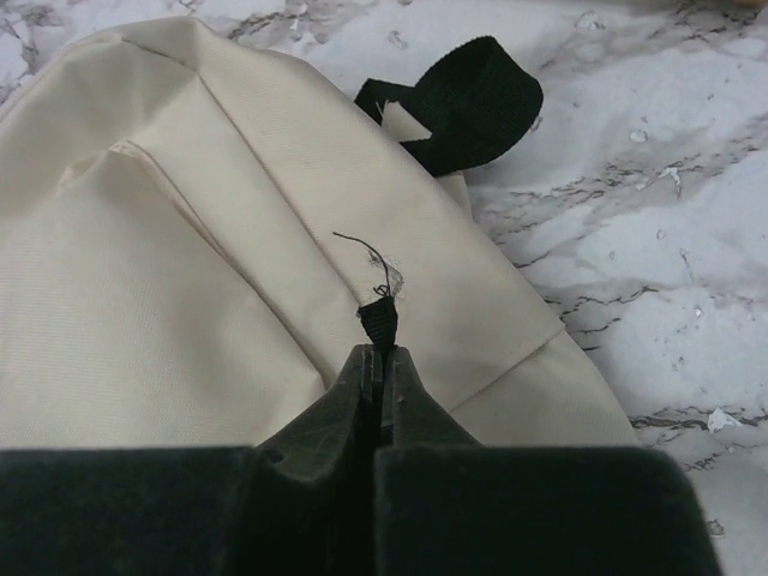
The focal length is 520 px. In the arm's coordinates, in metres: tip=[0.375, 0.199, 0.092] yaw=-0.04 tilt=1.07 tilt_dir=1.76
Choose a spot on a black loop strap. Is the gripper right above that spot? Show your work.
Black loop strap: at (475, 99)
Going straight down, the gripper lands at: (426, 359)
Offset right in the image ≈ 0.022 m
Offset up in the image ≈ 0.087 m
Image right, in the arm's axes = (cos(yaw), sin(yaw)) = (cos(-0.04), sin(-0.04)) = (0.999, -0.040)
Image up, in the arm's axes = (-sin(yaw), cos(yaw)) = (0.040, 0.999)
Move = offset right × image right + offset up × image up = 0.022 × (0.999, -0.040) + 0.087 × (0.040, 0.999) = (0.025, 0.086) m
New position = tip + move = (0.375, 0.199) + (0.025, 0.086) = (0.400, 0.285) m
Length of the move = √(0.025² + 0.086²) = 0.090 m
Lined up (within 0.02 m)? 0.090 ≥ 0.02, so no
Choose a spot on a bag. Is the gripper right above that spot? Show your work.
Bag: at (132, 285)
Going straight down, the gripper lands at: (426, 359)
Offset right in the image ≈ -0.091 m
Offset up in the image ≈ 0.025 m
Image right, in the arm's axes = (cos(yaw), sin(yaw)) = (cos(-0.04), sin(-0.04)) = (0.999, -0.040)
Image up, in the arm's axes = (-sin(yaw), cos(yaw)) = (0.040, 0.999)
Move = offset right × image right + offset up × image up = -0.091 × (0.999, -0.040) + 0.025 × (0.040, 0.999) = (-0.090, 0.029) m
New position = tip + move = (0.375, 0.199) + (-0.090, 0.029) = (0.285, 0.228) m
Length of the move = √((-0.090)² + 0.029²) = 0.095 m
Lined up (within 0.02 m)? 0.095 ≥ 0.02, so no
